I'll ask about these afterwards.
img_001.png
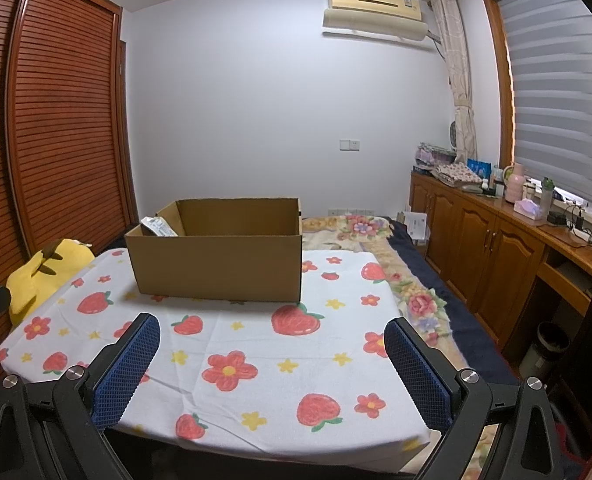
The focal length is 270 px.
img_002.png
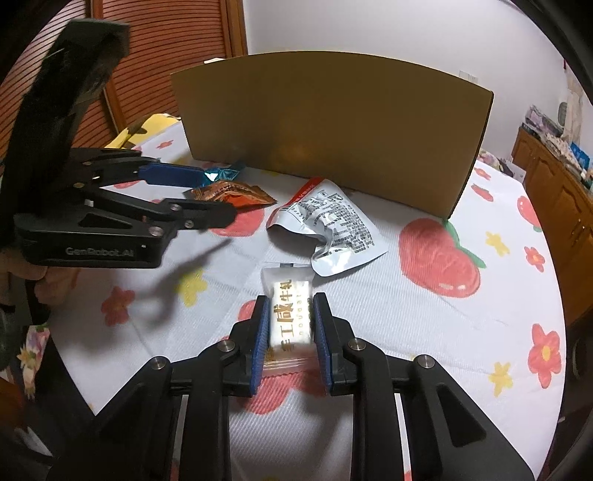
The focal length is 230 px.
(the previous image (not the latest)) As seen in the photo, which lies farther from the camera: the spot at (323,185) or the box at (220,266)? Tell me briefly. The spot at (323,185) is farther.
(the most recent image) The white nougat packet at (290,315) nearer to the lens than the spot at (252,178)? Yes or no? Yes.
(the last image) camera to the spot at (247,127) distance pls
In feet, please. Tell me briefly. About 0.7 ft.
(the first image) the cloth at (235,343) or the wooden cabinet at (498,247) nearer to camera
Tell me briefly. The cloth, it seems.
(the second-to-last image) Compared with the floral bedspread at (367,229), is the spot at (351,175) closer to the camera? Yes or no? No.
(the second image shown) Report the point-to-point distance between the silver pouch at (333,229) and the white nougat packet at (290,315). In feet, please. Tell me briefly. Around 0.2 ft.
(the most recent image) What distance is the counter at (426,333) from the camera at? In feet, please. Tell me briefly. Maybe 0.4 ft.
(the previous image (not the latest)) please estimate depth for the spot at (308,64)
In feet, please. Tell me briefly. Roughly 6.2 ft.
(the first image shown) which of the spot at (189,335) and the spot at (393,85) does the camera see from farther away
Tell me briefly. Looks like the spot at (393,85).
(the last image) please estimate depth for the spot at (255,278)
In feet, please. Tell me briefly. Close to 0.5 ft.
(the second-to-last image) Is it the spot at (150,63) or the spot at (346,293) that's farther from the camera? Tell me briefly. The spot at (150,63).
